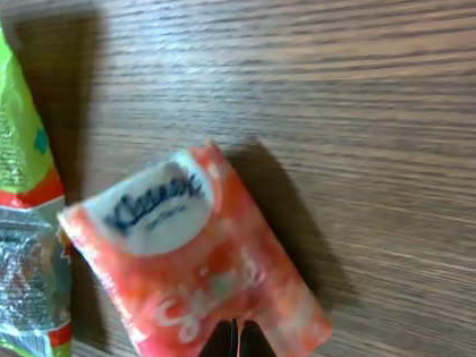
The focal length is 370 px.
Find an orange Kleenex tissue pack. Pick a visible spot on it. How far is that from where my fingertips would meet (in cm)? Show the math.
Where the fingertips would meet: at (237, 337), depth: about 9.5 cm
Orange Kleenex tissue pack: at (171, 236), depth: about 11.1 cm
Forward = object depth - fingertip depth = 11.1 - 9.5 = 1.6 cm
Right of the fingertips: about -2.0 cm
Down from the fingertips: about -2.5 cm
Total distance = sqrt(forward^2 + right^2 + down^2) = sqrt(1.6^2 + (-2.0)^2 + (-2.5)^2) = 3.6 cm
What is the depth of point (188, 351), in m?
0.109
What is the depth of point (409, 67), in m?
0.101
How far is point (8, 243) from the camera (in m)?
0.170
